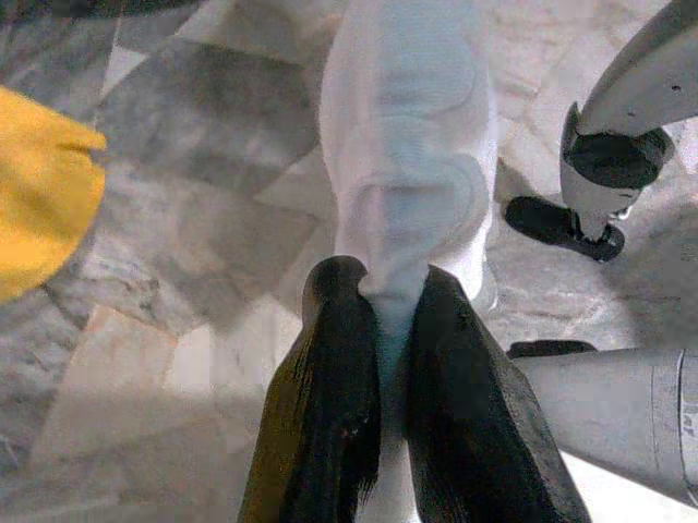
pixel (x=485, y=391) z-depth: 2.4 inches
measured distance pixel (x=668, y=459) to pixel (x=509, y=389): 8.3 inches
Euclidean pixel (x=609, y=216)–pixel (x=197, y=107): 31.2 inches
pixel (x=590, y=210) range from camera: 22.1 inches
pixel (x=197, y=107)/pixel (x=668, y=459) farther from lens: pixel (x=197, y=107)
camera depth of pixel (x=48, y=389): 33.8 inches
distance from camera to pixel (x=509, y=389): 2.4 inches
